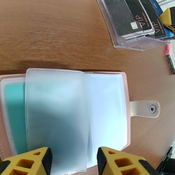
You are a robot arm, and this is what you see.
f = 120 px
Should the jaws be shifted right to match up with the open pink card holder at (x=61, y=109)?
Answer:
No.
Would the jaws have to travel up or down in the wrist-cam image to be aimed directly at the open pink card holder at (x=61, y=109)?
Answer:
up
Tell me the along-axis distance from the gripper's tips to the open pink card holder at (x=61, y=109). I need it in centimetres. Leave out the unit.
Answer:
2.1
